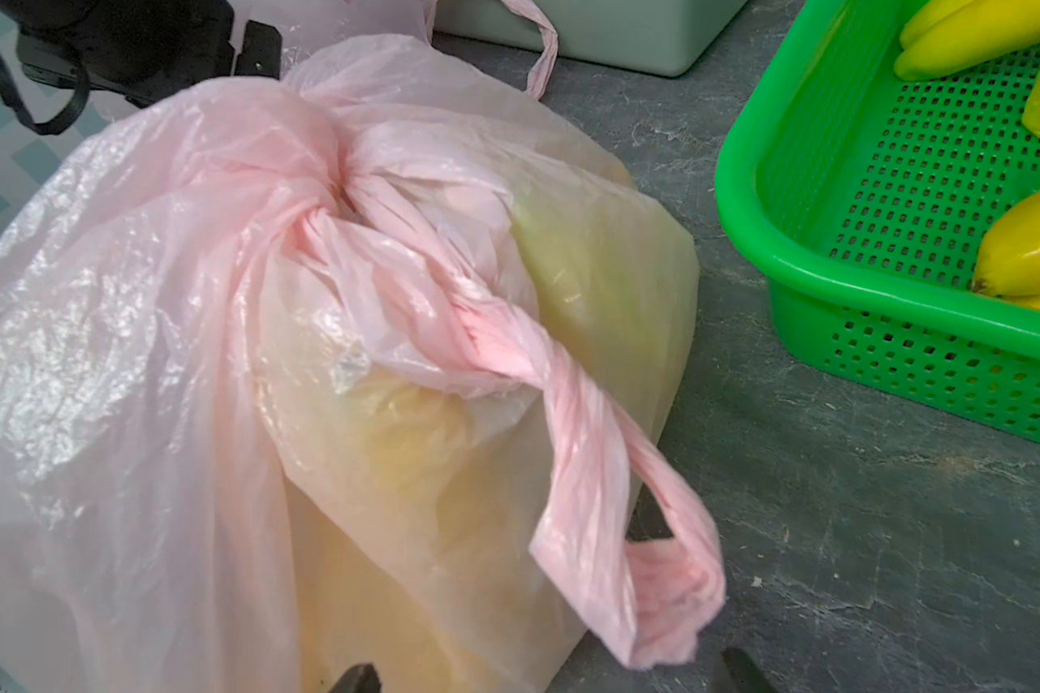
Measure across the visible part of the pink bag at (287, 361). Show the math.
Actual size: about 21.3 cm
Edge pixels: (98, 136), (551, 676)
Apparent size = sqrt((551 - 98)^2 + (676 - 136)^2) = 705 px
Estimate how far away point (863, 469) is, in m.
0.254
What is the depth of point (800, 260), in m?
0.206
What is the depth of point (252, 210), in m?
0.128
